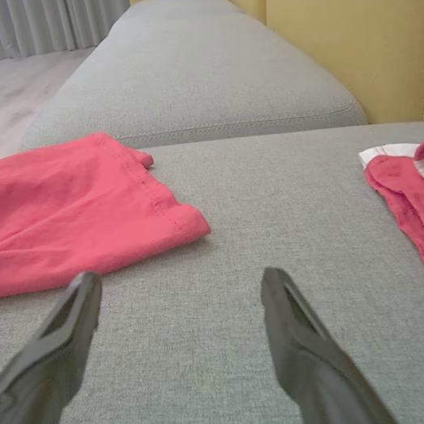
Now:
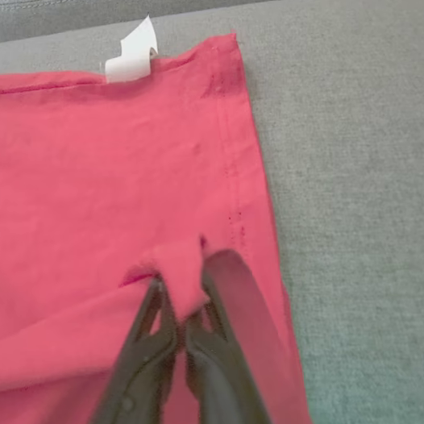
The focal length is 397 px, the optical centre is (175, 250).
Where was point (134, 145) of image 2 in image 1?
[130, 187]
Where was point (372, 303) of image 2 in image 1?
[274, 246]
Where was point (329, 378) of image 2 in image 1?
[246, 278]
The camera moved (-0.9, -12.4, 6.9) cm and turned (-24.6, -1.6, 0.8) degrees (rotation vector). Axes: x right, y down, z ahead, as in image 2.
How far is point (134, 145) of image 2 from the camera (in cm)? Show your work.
In image 1: (130, 187)
Lens distortion: small
Without the rotation = (130, 187) rotated by (24.6, 1.6, -0.8) degrees = (132, -13)
Parallax in y = -13 - 145 = -158 px
Pixels from centre = -13 - 250 = -263 px
Depth = (focal length * move down - pixels from centre * move ahead) / parallax = (397 * (-12.4) - (-263) * 6.9) / (-158) = (-4922.8 - (-1814.7)) / (-158) = -3108.1 / (-158) = 19.7 cm
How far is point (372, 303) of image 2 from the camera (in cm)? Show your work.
In image 1: (274, 246)
Lens distortion: small
Without the rotation = (274, 246) rotated by (24.6, 1.6, -0.8) degrees = (296, 61)
Parallax in y = 61 - 303 = -242 px
Pixels from centre = 61 - 250 = -189 px
Depth = (focal length * move down - pixels from centre * move ahead) / parallax = (397 * (-12.4) - (-189) * 6.9) / (-242) = (-4922.8 - (-1304.1)) / (-242) = -3618.7 / (-242) = 15.0 cm
